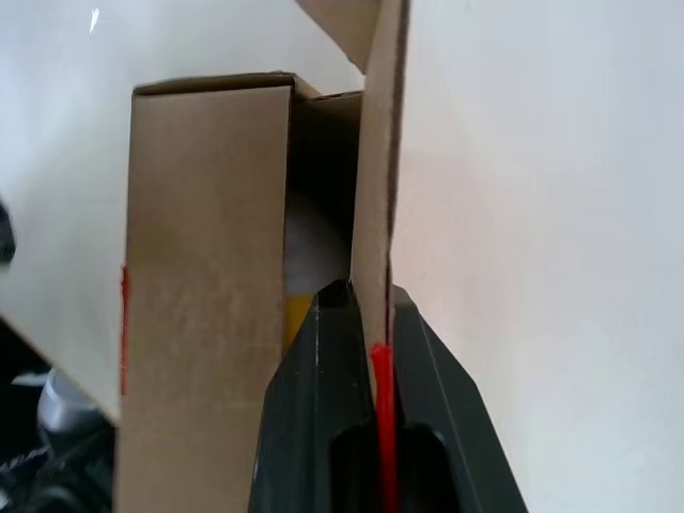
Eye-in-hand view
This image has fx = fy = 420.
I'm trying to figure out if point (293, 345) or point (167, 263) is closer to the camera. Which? point (293, 345)
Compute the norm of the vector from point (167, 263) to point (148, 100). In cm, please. 3.7 cm
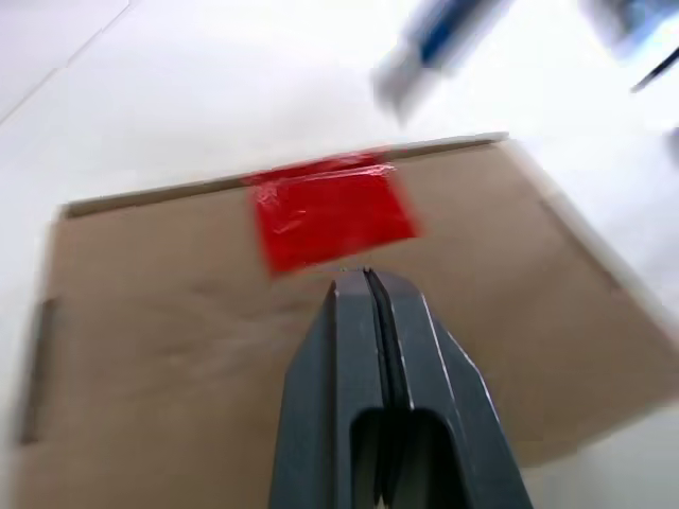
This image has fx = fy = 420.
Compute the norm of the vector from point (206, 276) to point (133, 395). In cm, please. 3.3 cm
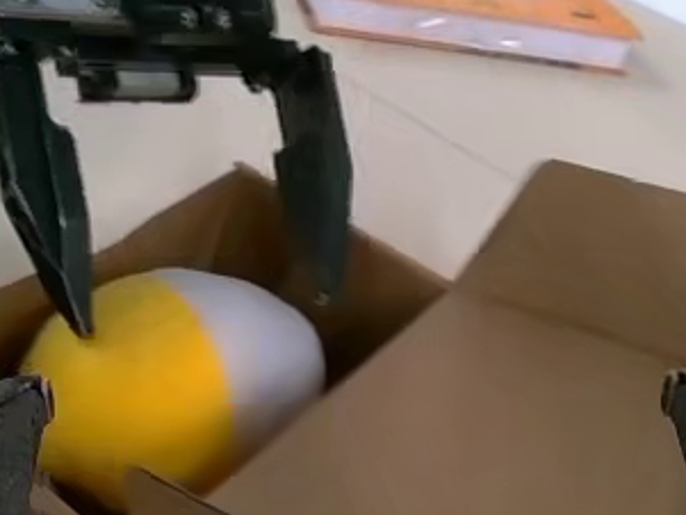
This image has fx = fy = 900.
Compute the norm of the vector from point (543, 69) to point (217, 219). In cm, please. 39.7 cm
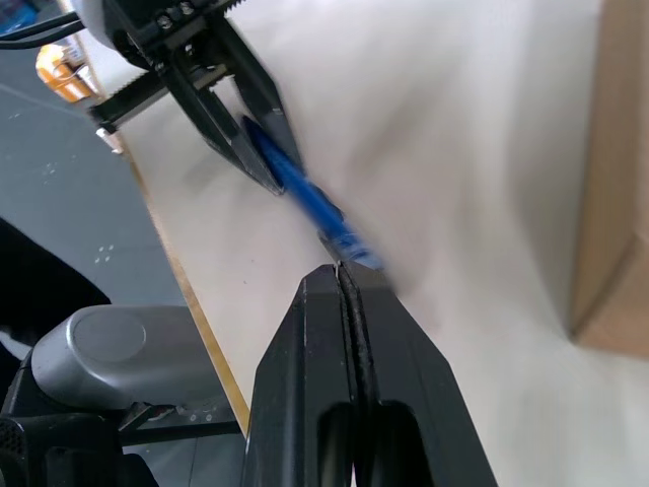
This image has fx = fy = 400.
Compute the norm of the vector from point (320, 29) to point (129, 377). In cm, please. 28.0 cm
